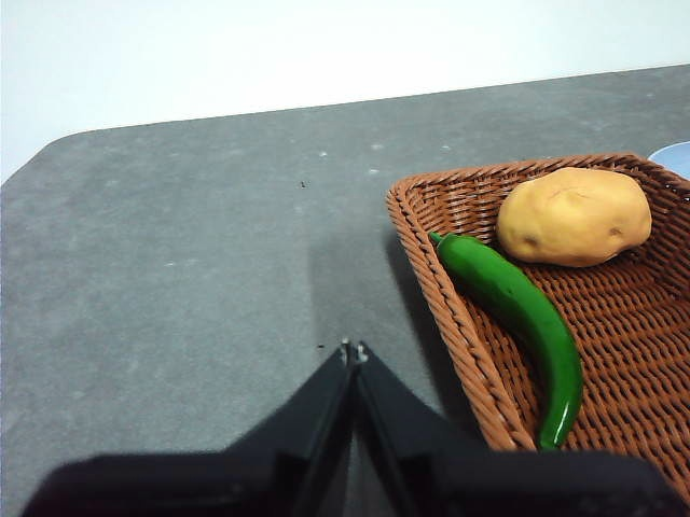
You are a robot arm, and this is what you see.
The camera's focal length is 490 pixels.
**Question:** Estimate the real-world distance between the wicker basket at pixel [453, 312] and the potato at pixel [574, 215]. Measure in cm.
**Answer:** 12.5

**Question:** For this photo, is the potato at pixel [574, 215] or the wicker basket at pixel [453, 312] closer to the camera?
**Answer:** wicker basket

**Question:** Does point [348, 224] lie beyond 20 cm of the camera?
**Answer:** Yes.

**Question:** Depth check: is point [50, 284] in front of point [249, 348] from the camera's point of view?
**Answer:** No.

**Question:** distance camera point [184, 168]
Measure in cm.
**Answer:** 57.4

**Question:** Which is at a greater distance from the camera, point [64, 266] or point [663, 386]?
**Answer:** point [64, 266]

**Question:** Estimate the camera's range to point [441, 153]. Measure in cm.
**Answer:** 56.0

